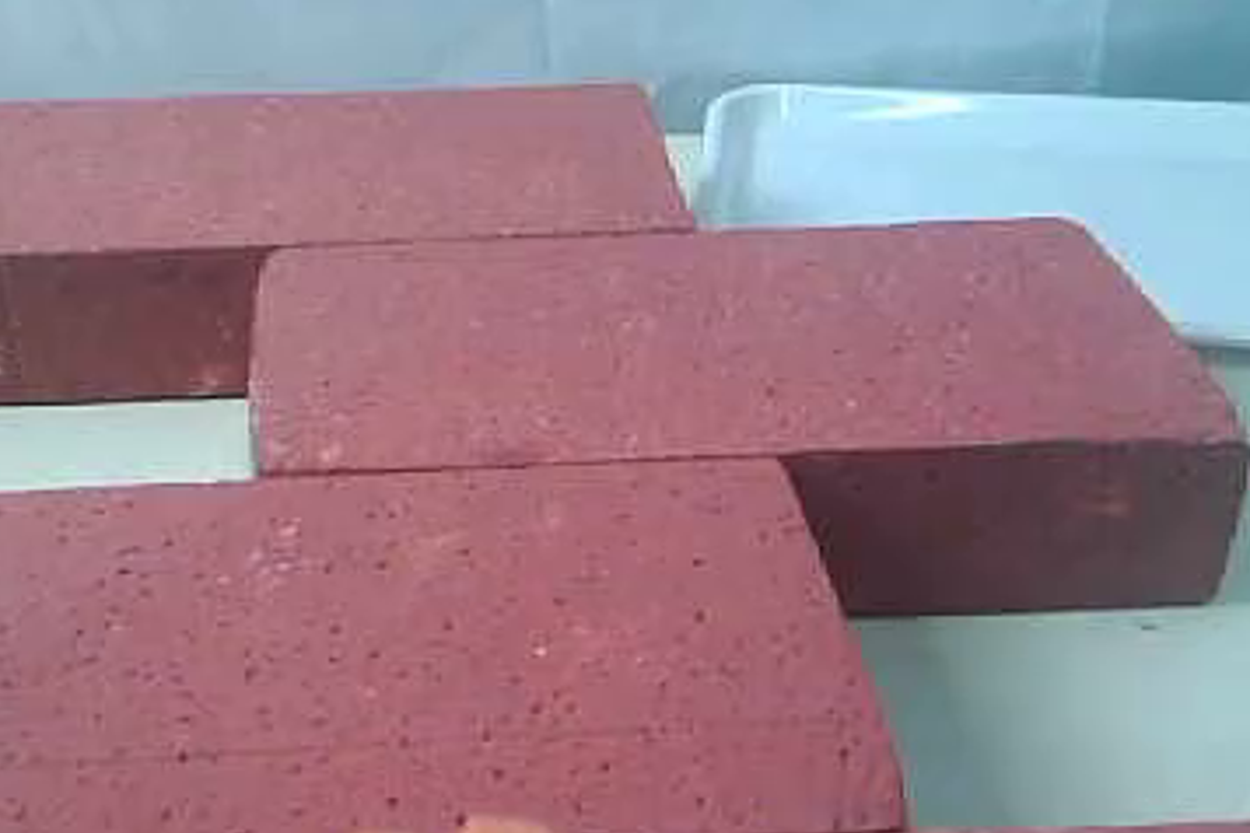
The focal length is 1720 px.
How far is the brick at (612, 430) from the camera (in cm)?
41.5
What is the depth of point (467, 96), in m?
0.594
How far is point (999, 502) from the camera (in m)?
0.416
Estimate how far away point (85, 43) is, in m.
0.707
